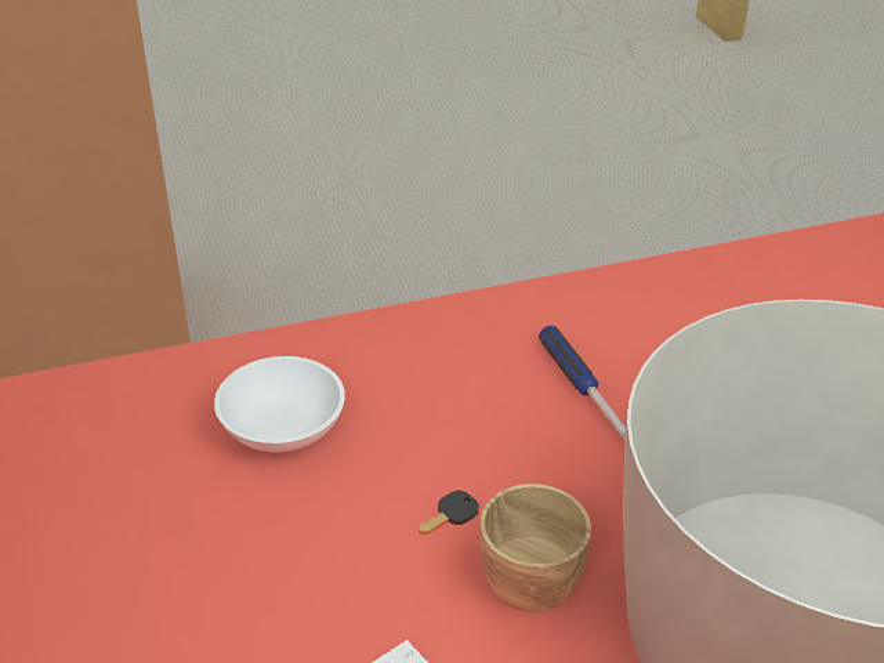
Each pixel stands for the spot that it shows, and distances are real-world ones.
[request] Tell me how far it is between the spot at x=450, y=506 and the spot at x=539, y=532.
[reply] 6cm
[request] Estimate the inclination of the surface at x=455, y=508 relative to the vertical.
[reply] 90°
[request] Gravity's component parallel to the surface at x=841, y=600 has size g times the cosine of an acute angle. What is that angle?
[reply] 90°
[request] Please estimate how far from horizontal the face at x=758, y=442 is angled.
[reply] 82°
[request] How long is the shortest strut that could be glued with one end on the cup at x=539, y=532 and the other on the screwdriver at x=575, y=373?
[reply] 9cm
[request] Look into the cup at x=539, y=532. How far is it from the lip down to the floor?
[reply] 4cm
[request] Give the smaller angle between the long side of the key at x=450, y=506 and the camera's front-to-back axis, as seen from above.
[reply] 49°
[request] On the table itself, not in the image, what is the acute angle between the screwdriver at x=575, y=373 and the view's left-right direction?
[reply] 67°
